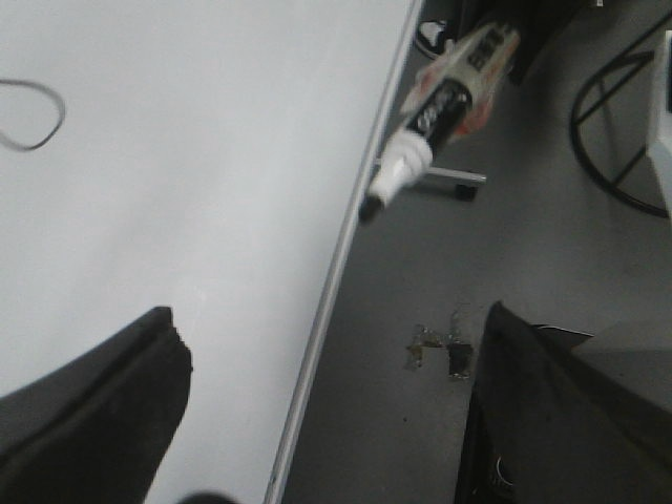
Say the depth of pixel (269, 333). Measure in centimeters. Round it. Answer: 41 cm
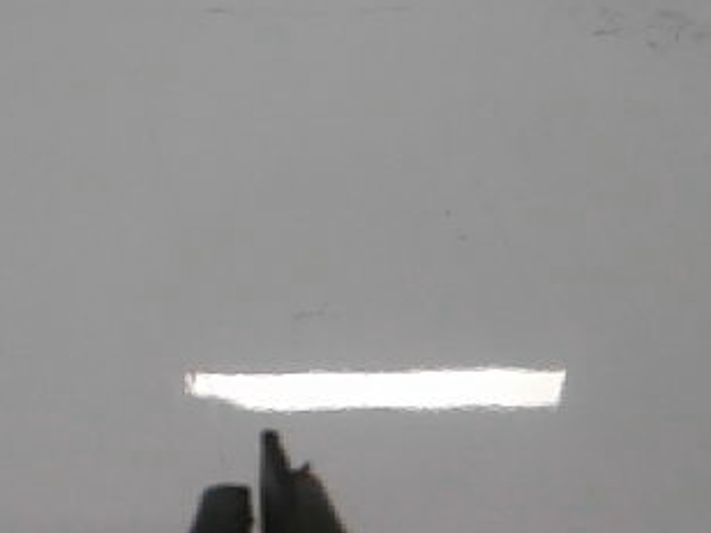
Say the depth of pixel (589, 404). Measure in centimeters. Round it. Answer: 34 cm
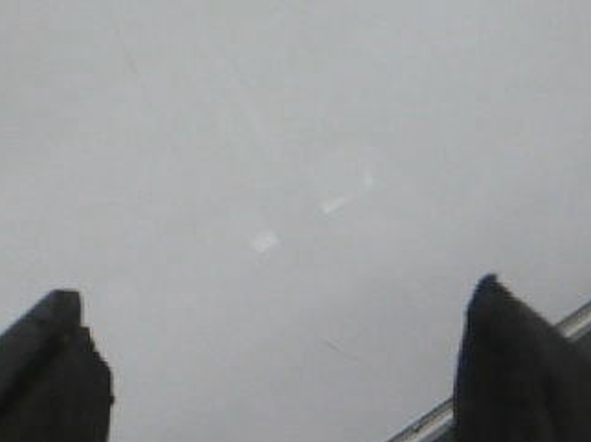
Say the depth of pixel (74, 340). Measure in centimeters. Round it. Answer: 11 cm
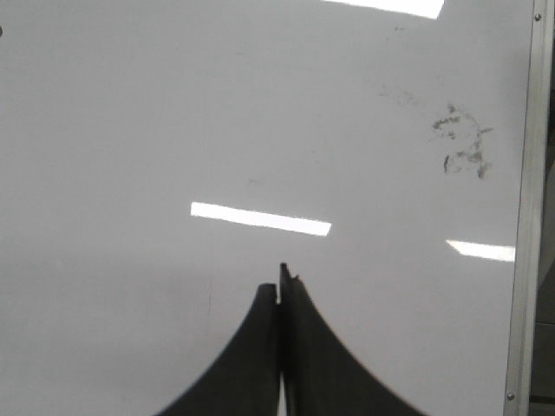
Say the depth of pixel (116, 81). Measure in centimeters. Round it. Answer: 33 cm
